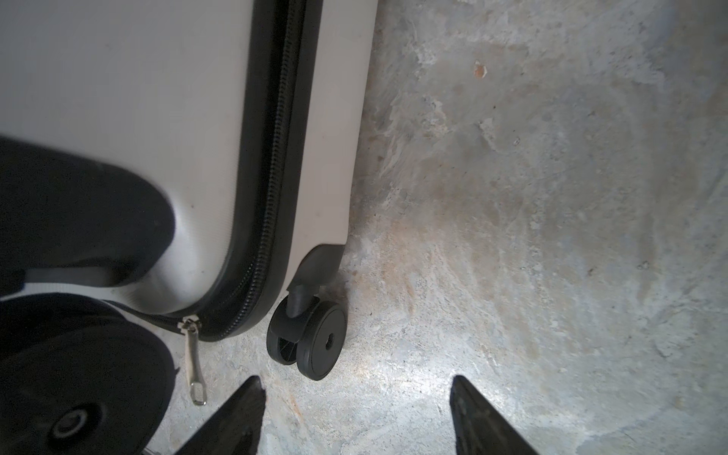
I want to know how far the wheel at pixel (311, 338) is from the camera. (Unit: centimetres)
about 18.3 centimetres
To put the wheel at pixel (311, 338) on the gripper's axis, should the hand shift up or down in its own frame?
down
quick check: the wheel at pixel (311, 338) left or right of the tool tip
left
